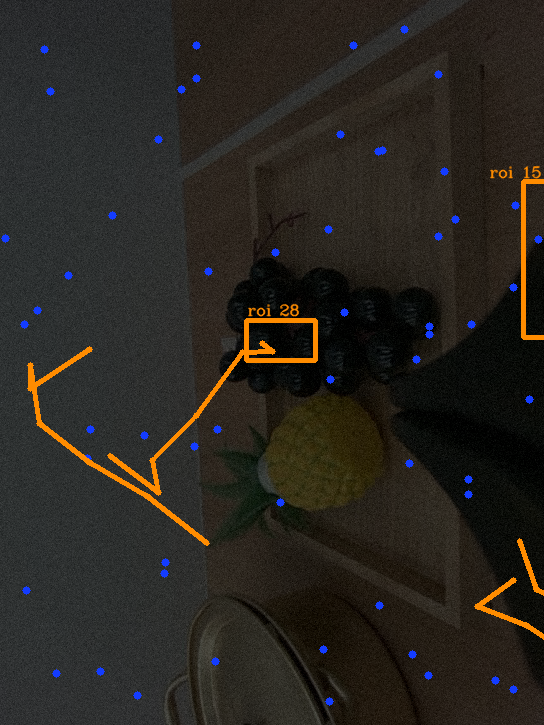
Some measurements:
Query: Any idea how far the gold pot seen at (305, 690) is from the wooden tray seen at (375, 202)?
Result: about 257 mm
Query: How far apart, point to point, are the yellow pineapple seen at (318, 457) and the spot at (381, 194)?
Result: about 143 mm
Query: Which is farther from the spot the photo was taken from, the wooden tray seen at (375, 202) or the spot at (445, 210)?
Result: the wooden tray seen at (375, 202)
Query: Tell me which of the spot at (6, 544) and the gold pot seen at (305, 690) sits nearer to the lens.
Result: the gold pot seen at (305, 690)
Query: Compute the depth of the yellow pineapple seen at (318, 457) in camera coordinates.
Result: about 244 mm
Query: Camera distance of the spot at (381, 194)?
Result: about 262 mm
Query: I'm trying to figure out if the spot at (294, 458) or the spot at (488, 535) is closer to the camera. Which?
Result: the spot at (488, 535)
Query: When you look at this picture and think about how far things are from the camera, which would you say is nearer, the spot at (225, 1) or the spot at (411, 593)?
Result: the spot at (411, 593)
